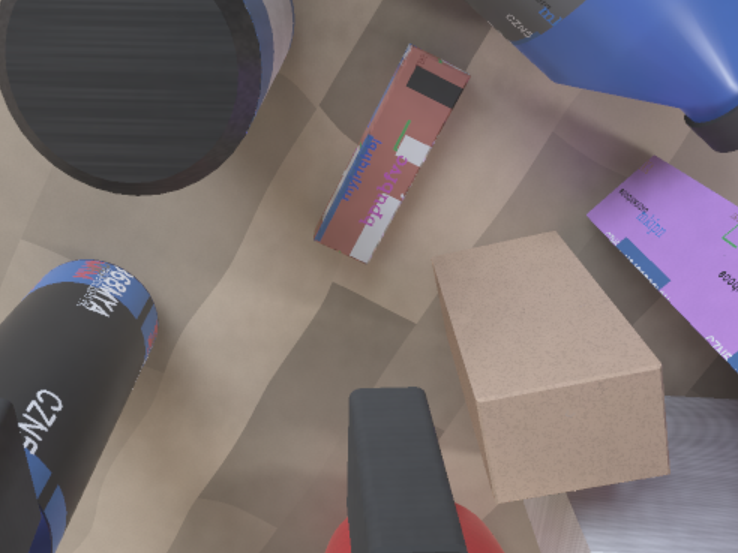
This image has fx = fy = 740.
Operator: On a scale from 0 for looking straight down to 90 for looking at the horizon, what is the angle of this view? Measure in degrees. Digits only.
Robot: 24
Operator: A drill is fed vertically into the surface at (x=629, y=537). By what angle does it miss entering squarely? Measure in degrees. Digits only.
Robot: 90
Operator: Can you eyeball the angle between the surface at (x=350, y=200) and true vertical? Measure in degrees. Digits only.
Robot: 90
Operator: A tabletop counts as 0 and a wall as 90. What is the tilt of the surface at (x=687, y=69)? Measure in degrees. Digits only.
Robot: 34
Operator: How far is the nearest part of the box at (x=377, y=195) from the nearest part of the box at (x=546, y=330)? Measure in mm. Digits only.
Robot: 24
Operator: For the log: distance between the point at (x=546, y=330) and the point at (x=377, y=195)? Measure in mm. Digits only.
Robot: 83
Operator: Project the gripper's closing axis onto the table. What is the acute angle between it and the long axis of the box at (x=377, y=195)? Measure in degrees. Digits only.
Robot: 64
